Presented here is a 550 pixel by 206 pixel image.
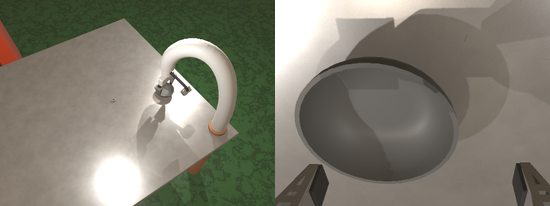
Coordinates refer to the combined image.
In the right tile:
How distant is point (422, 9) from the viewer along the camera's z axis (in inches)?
7.09

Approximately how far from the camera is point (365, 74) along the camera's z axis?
20.8 centimetres

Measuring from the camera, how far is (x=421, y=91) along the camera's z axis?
0.211 m

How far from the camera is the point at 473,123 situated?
0.764 ft

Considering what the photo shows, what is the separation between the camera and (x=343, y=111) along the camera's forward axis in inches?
8.95

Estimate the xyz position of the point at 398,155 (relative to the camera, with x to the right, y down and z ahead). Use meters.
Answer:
(-0.010, 0.040, 0.239)

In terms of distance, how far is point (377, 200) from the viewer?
0.303 m

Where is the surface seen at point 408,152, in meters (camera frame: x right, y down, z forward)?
(-0.003, 0.038, 0.236)

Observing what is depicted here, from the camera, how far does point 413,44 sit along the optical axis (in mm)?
195

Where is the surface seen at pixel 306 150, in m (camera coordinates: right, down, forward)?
(-0.089, 0.040, 0.267)

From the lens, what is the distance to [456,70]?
20.5cm

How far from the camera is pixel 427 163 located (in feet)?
0.737
